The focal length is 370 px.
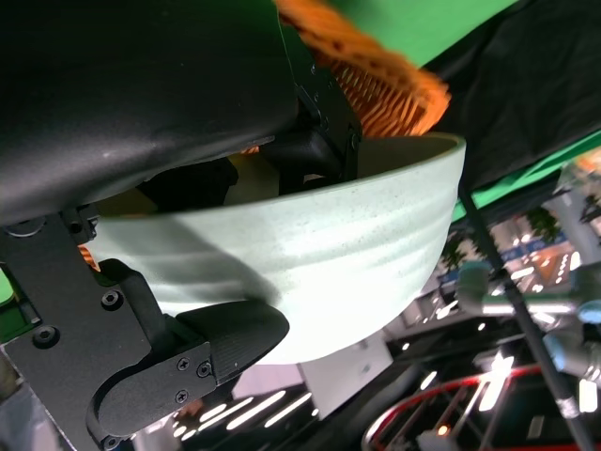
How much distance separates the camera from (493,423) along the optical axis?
383.8cm

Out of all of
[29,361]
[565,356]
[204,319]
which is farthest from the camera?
[565,356]

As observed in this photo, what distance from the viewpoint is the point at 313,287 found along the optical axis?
10.5cm

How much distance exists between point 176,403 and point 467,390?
17.035 ft

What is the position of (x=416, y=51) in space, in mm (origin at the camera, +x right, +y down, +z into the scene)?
(103, -166, 346)

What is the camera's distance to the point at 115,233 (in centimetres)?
9.8

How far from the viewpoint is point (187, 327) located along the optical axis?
0.083 metres

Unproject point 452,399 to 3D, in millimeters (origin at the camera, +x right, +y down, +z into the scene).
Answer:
(1768, 2111, 4448)

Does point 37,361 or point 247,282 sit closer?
point 37,361

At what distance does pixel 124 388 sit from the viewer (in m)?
0.070

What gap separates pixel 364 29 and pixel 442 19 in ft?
0.249

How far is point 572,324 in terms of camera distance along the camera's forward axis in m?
1.306

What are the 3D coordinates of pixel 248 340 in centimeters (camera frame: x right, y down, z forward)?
(-1.4, 2.8, 9.0)

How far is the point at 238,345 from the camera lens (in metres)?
0.088

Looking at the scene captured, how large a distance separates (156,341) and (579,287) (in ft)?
4.149

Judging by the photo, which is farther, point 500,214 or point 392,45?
point 500,214

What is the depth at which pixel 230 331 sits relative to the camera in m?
0.086

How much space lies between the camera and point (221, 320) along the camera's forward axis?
88 millimetres

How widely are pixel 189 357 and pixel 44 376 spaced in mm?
26

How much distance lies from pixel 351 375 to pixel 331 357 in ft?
0.367

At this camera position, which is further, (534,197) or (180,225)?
(534,197)

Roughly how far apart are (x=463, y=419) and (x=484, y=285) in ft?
12.203

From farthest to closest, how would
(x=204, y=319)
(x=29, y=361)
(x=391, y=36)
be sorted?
(x=391, y=36) → (x=204, y=319) → (x=29, y=361)
